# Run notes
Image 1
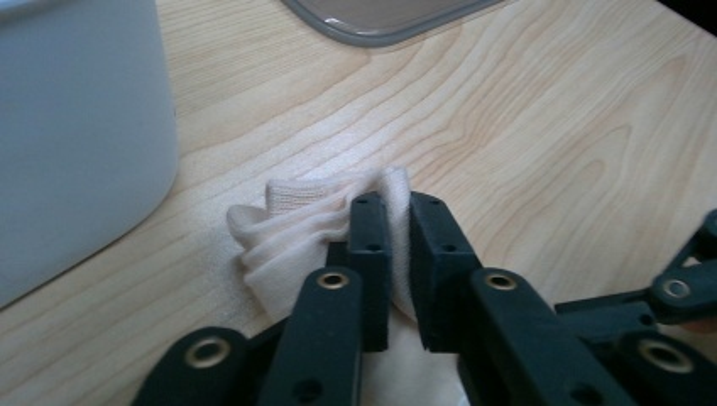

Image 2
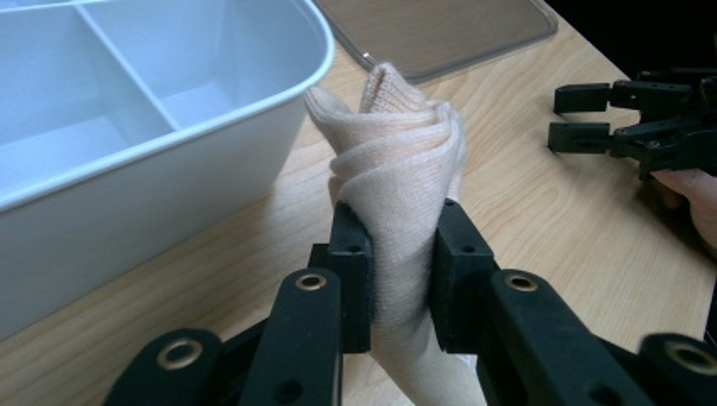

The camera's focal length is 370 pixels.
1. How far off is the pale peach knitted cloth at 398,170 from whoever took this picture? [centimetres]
8.2
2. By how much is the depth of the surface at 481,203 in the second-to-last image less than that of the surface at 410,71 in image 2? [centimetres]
11.2
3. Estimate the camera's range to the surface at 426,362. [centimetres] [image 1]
9.5
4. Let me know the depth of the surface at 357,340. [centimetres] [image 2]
7.9
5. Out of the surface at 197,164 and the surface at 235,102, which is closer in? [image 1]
surface at 197,164
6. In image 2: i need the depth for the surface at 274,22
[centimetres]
14.7
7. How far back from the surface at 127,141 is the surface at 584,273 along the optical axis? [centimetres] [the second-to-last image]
6.5
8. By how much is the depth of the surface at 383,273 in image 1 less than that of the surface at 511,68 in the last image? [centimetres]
25.9
